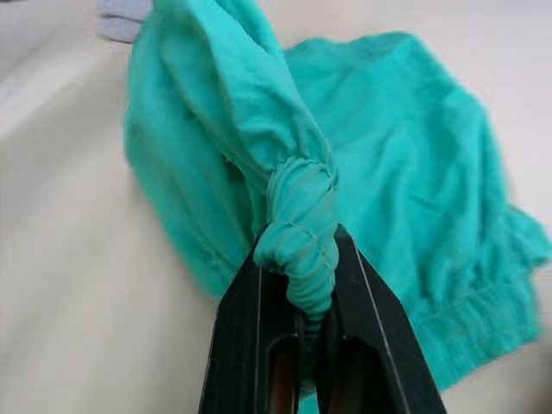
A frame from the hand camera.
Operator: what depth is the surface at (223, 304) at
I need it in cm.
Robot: about 6.1 centimetres
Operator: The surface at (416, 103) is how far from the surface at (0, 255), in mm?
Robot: about 311 millimetres
